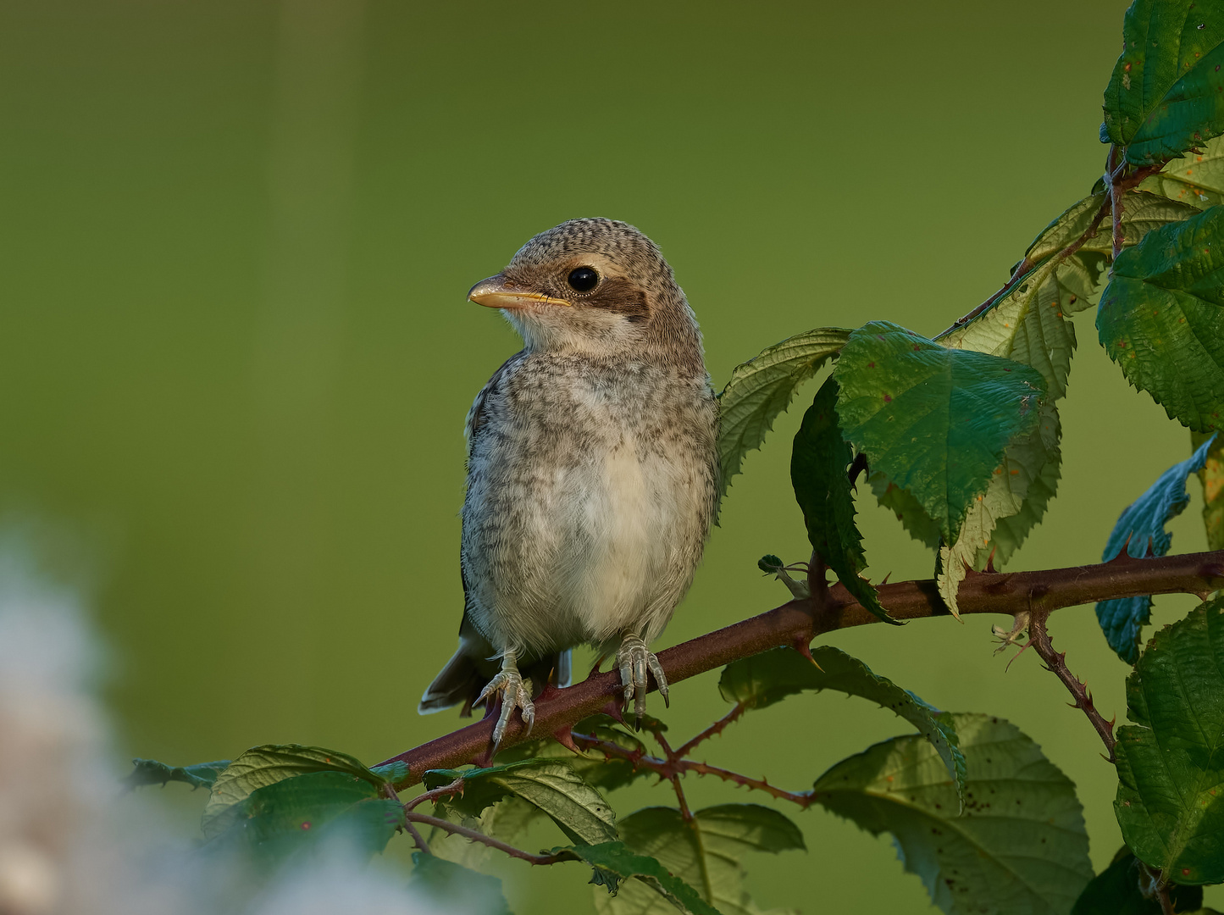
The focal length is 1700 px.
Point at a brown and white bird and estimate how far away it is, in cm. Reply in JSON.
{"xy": [582, 469], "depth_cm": 37.4}
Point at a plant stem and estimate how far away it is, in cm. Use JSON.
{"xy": [688, 766], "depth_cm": 30.8}
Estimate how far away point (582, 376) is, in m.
0.386
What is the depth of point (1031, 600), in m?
0.287
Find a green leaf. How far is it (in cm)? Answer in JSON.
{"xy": [1051, 357], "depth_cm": 30.3}
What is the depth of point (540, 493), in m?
0.375
